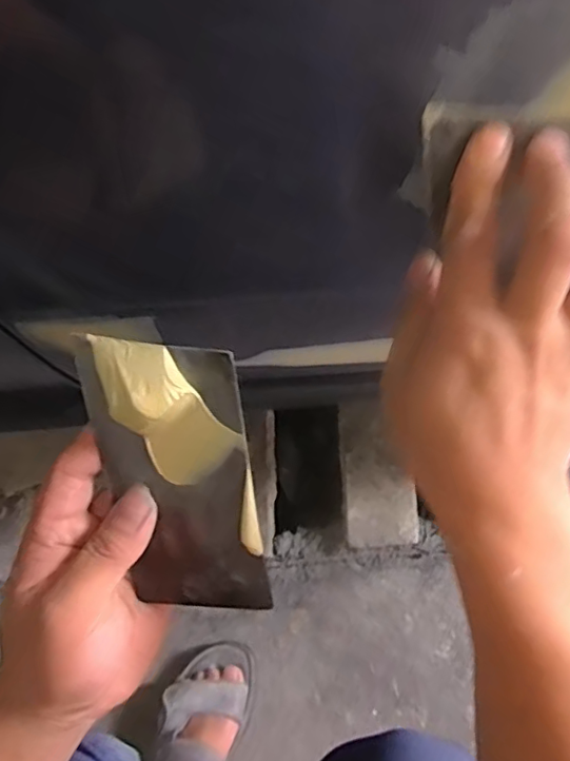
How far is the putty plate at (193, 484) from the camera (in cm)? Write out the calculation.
Opposite edges: (152, 342), (195, 606)
Physical size ≈ 12.0 cm
Size in the image = √((195 - 152)² + (606 - 342)²) = 267 px
Focal length ≈ 610 px
Distance from the camera = focal length × physical size / size in the image = 610 × 12.0 / 267 = 27.4 cm
